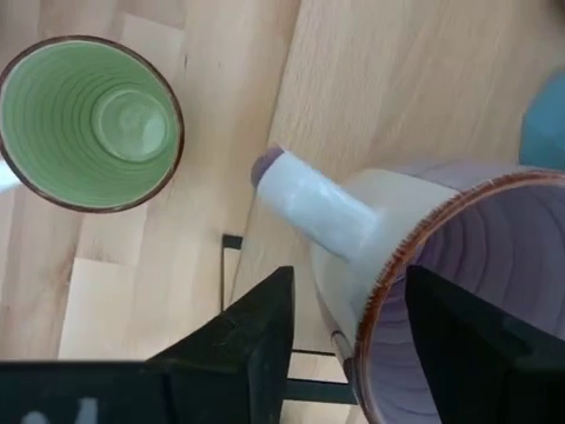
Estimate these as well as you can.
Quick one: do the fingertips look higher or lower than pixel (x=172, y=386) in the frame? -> higher
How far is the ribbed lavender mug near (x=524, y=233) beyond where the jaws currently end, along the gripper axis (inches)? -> 0.7 in
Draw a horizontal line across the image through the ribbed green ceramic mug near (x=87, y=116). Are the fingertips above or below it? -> below
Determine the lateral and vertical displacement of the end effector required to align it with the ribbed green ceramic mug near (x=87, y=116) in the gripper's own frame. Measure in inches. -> 6.7 in left, 1.1 in up
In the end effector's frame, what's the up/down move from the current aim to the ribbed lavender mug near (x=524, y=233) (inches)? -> 0.3 in up
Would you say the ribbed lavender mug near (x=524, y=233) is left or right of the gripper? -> right
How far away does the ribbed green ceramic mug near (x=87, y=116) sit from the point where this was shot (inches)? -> 10.3 in
